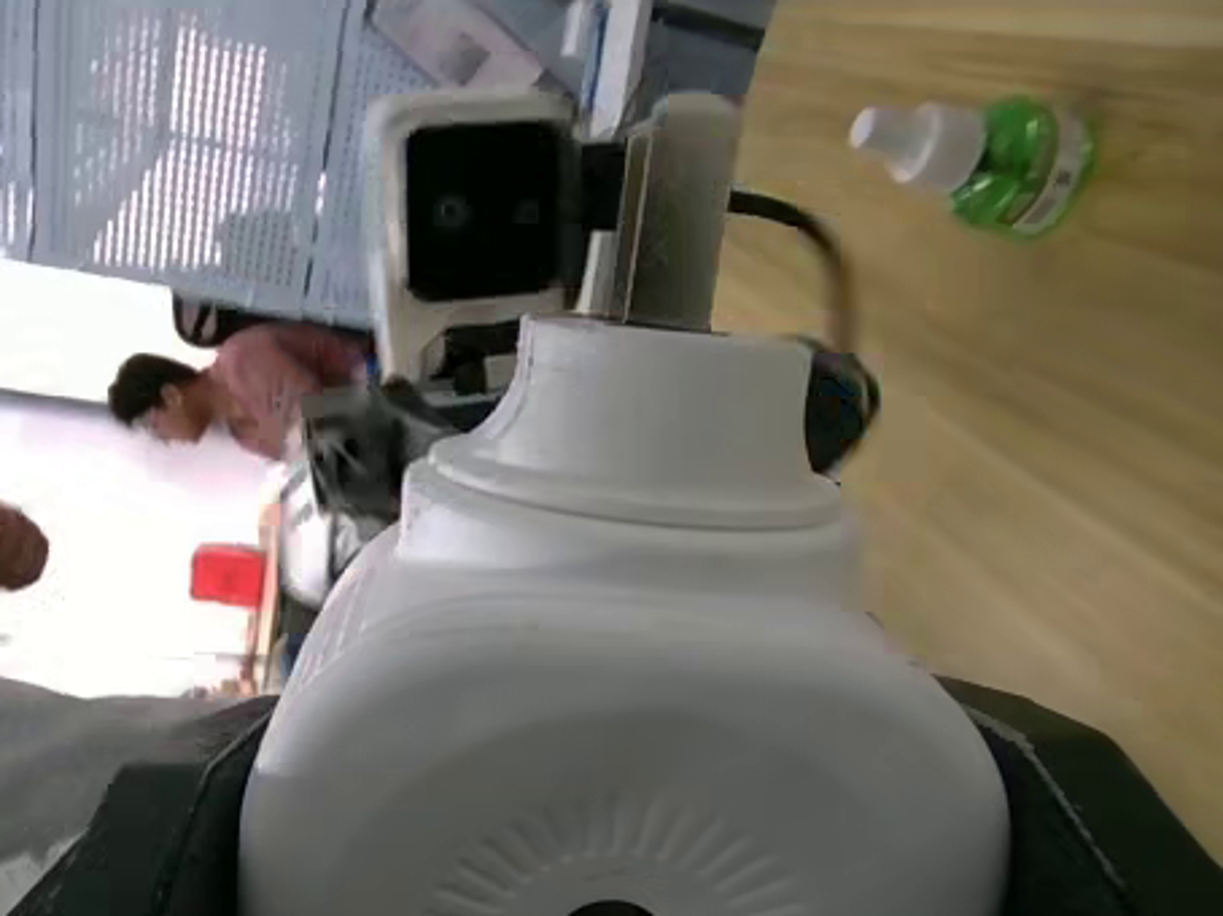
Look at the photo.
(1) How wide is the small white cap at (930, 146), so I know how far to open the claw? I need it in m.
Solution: Approximately 0.026 metres.
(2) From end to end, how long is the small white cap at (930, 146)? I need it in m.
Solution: My estimate is 0.047 metres.
